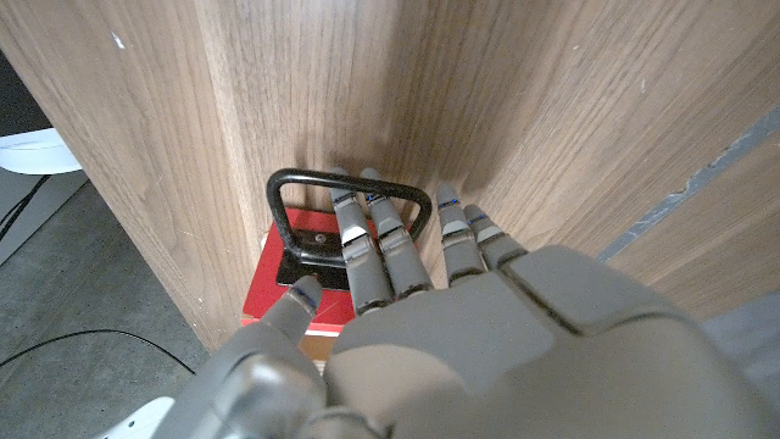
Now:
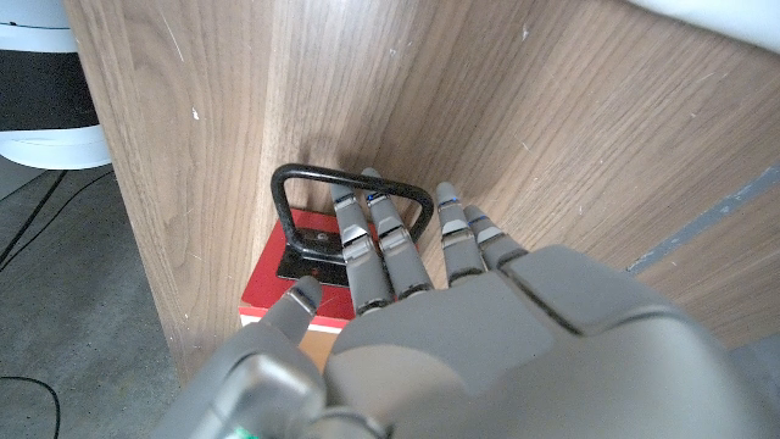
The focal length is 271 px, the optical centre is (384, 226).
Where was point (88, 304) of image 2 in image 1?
[135, 305]
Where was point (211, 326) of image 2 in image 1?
[228, 307]
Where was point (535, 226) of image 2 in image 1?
[579, 123]
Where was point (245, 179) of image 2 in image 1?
[206, 125]
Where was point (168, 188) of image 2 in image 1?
[128, 153]
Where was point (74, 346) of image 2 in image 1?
[130, 345]
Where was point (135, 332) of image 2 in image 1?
[181, 326]
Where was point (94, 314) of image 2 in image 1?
[142, 314]
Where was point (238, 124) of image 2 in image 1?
[172, 46]
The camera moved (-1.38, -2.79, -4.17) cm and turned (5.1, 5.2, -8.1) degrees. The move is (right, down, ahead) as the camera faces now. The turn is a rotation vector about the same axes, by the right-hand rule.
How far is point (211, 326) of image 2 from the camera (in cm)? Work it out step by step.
Match in image 1: (228, 307)
Lens distortion: small, but non-square pixels can throw off triangulation
Depth ≈ 35.7 cm
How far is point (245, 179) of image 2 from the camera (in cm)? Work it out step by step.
Match in image 1: (206, 125)
Lens distortion: small
Without the rotation = (206, 125) rotated by (-5.1, -5.2, 8.1) degrees = (191, 120)
Disparity in y = 120 - 179 = -59 px
Pixels from centre = 120 - 226 = -106 px
Depth = (focal length * move down - pixels from centre * move ahead) / disparity = (271 * (-2.79) - (-106) * (-4.17)) / (-59) = (-756.09 - 442.02) / (-59) = -1198.11 / (-59) = 20.3 cm
